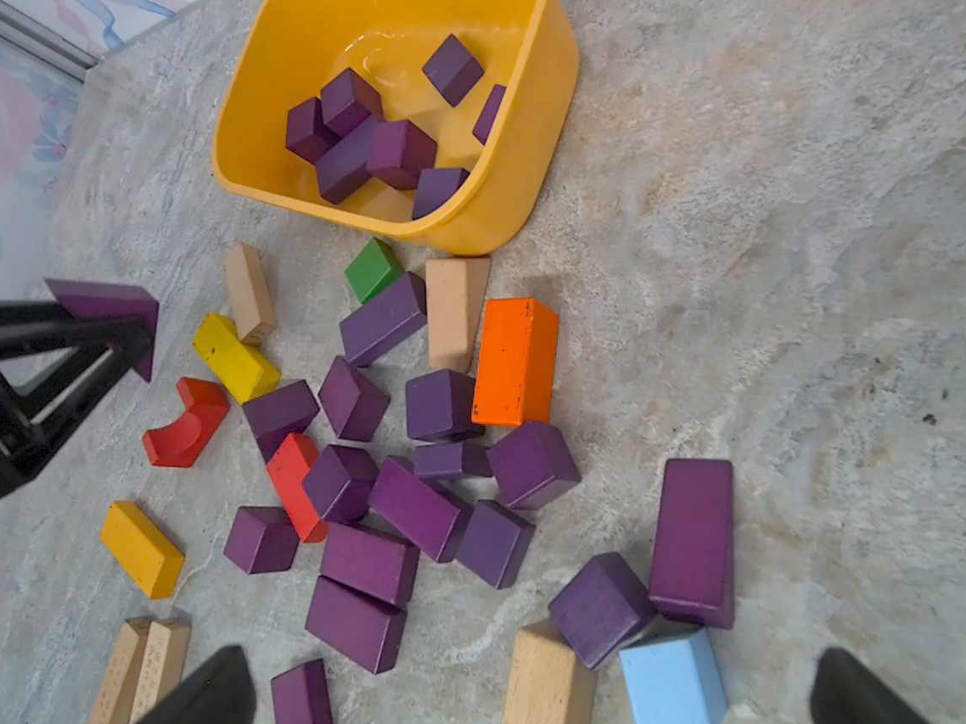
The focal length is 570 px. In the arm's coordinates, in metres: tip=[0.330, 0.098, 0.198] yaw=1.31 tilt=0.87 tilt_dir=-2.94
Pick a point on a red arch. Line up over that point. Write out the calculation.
Red arch: pixel (189, 422)
Going straight down, the gripper lands at: (745, 593)
Offset right in the image ≈ -0.402 m
Offset up in the image ≈ 0.099 m
Image right, in the arm's axes = (cos(yaw), sin(yaw)) = (cos(1.31), sin(1.31)) = (0.258, 0.966)
Image up, in the arm's axes = (-sin(yaw), cos(yaw)) = (-0.966, 0.258)
Move = offset right × image right + offset up × image up = -0.402 × (0.258, 0.966) + 0.099 × (-0.966, 0.258) = (-0.199, -0.363) m
Goal = tip + move = (0.330, 0.098) + (-0.199, -0.363) = (0.131, -0.265) m
Distance to move = √((-0.199)² + (-0.363)²) = 0.414 m
Lined up before moving (within 0.02 m)? 0.414 ≥ 0.02, so no
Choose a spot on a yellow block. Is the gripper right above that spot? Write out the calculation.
Yellow block: pixel (233, 357)
Going straight down, the gripper lands at: (745, 593)
Offset right in the image ≈ -0.359 m
Offset up in the image ≈ 0.142 m
Image right, in the arm's axes = (cos(yaw), sin(yaw)) = (cos(1.31), sin(1.31)) = (0.258, 0.966)
Image up, in the arm's axes = (-sin(yaw), cos(yaw)) = (-0.966, 0.258)
Move = offset right × image right + offset up × image up = -0.359 × (0.258, 0.966) + 0.142 × (-0.966, 0.258) = (-0.230, -0.310) m
Goal = tip + move = (0.330, 0.098) + (-0.230, -0.310) = (0.100, -0.212) m
Distance to move = √((-0.230)² + (-0.310)²) = 0.386 m
Lined up (within 0.02 m)? 0.386 ≥ 0.02, so no
